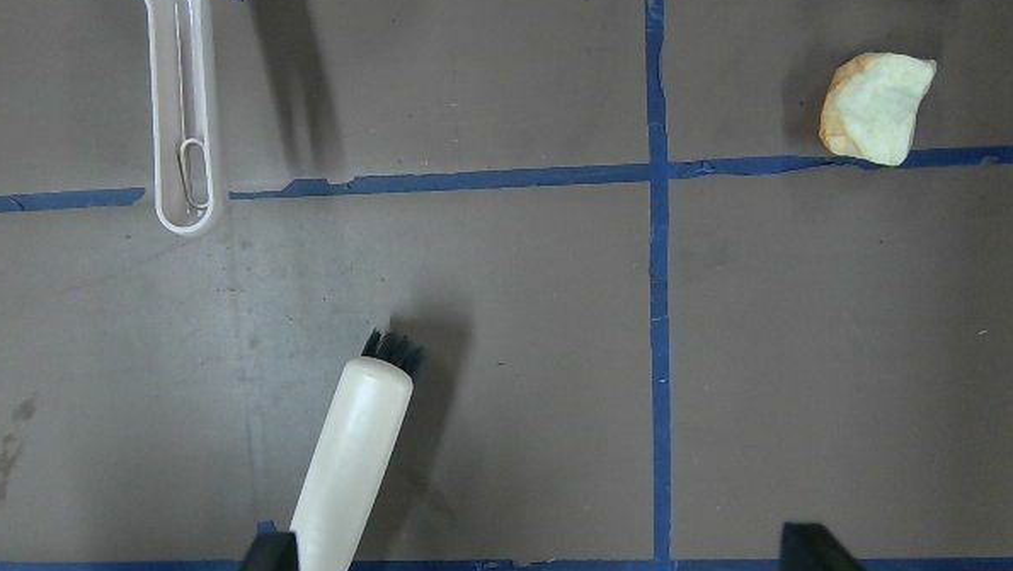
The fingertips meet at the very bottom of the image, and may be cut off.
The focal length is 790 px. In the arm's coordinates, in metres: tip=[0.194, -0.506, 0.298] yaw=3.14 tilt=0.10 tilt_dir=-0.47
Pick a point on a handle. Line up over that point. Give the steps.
Handle: pixel (189, 193)
Going straight down, the gripper lands at: (543, 323)
Offset right in the picture ~ -0.173 m
Offset up in the picture ~ 0.080 m
Picture right, in the arm's axes = (cos(yaw), sin(yaw)) = (cos(3.14), sin(3.14)) = (-1.000, 0.002)
Picture up, in the arm's axes = (-sin(yaw), cos(yaw)) = (-0.002, -1.000)
Move = offset right * picture right + offset up * picture up = -0.173 * (-1.000, 0.002) + 0.080 * (-0.002, -1.000) = (0.173, -0.080) m
Target = tip + move = (0.194, -0.506) + (0.173, -0.080) = (0.367, -0.586) m
Distance to move = sqrt(0.173**2 + (-0.080)**2) = 0.191 m
Lined up already (within 0.02 m)? 0.191 >= 0.02, so no
